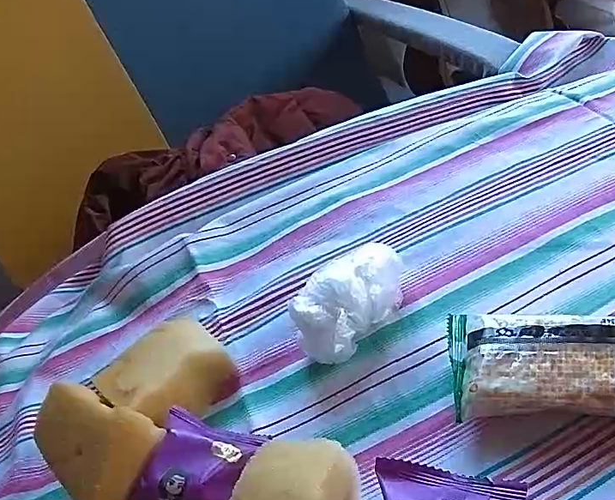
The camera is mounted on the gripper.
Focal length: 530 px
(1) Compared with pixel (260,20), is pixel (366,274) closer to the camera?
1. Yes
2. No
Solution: 1. Yes
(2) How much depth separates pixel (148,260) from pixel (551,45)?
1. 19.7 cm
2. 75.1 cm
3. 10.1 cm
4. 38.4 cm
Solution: 3. 10.1 cm
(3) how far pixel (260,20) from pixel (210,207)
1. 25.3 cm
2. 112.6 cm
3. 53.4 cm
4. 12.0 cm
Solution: 3. 53.4 cm
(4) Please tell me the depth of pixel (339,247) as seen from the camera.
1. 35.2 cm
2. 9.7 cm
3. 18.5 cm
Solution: 1. 35.2 cm
